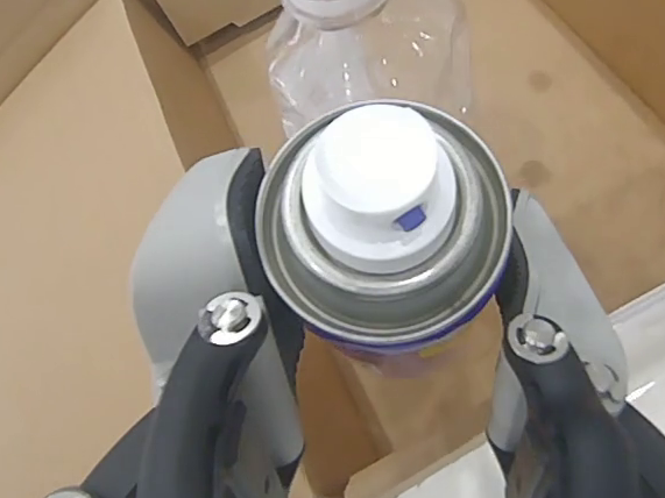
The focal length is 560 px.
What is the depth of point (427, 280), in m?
0.093
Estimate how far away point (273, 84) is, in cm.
16.7
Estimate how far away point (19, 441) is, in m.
0.250
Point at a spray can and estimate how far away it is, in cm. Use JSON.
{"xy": [384, 206], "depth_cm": 8.4}
